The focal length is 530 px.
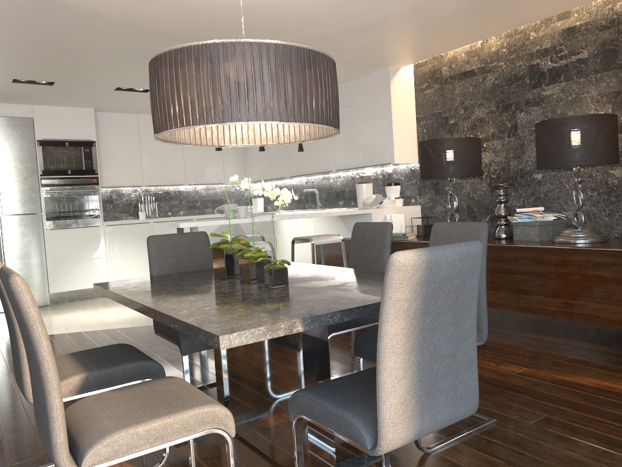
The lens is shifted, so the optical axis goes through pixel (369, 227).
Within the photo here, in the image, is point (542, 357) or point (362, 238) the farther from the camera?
point (542, 357)

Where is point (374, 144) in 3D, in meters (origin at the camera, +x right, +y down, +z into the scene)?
(0.05, -0.94, 5.99)

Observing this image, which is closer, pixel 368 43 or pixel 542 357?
pixel 542 357

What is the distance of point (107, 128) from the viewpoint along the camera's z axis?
7356mm

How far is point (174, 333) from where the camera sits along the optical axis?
280 centimetres

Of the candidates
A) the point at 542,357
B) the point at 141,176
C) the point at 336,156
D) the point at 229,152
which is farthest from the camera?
the point at 229,152

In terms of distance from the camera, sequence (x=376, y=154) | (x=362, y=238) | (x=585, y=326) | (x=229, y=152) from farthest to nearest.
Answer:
(x=229, y=152), (x=376, y=154), (x=585, y=326), (x=362, y=238)

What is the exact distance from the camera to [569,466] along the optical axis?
2130 millimetres

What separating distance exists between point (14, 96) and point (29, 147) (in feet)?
2.40

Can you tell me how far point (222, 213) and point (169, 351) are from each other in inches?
188

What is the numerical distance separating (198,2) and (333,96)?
1.95 meters

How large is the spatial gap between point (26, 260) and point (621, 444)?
6.83 meters

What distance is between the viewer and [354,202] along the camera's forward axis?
22.7ft

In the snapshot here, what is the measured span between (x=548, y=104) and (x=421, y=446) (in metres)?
3.37

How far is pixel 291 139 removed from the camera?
264cm

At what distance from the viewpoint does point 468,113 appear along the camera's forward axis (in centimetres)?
535

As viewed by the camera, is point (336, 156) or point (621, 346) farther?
point (336, 156)

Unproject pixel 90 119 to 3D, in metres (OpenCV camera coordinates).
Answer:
(-3.66, -1.42, 6.99)

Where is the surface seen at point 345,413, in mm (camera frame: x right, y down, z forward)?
(-70, 543, 1564)

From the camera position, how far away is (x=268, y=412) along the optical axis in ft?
7.51

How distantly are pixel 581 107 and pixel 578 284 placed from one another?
1.55 metres

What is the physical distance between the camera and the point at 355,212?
5422 mm

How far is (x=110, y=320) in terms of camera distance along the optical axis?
558cm
